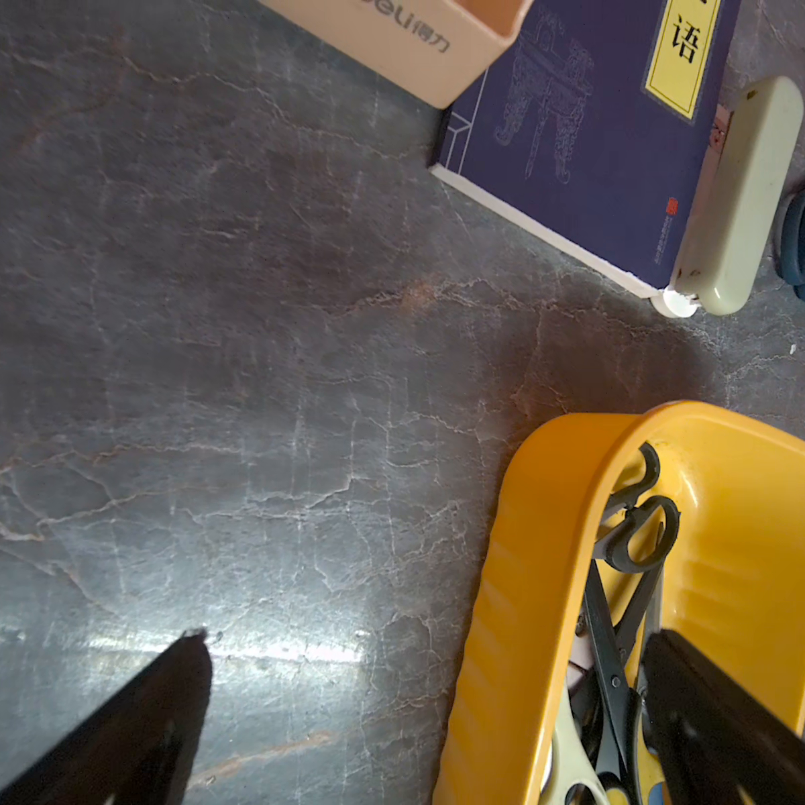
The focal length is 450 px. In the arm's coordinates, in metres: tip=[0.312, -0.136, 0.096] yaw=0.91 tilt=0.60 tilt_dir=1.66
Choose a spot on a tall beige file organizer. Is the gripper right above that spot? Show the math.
Tall beige file organizer: at (428, 43)
Where the gripper would land: (325, 523)
Offset right in the image: about 0.027 m
Offset up in the image: about 0.153 m
Image right, in the arm's axes = (cos(yaw), sin(yaw)) = (cos(0.91), sin(0.91)) = (0.614, 0.790)
Image up, in the arm's axes = (-sin(yaw), cos(yaw)) = (-0.790, 0.614)
Move = offset right * image right + offset up * image up = 0.027 * (0.614, 0.790) + 0.153 * (-0.790, 0.614) = (-0.104, 0.115) m
New position = tip + move = (0.312, -0.136) + (-0.104, 0.115) = (0.208, -0.021) m
Length of the move = sqrt((-0.104)^2 + 0.115^2) = 0.155 m
Lined up (within 0.02 m)? 0.155 >= 0.02, so no
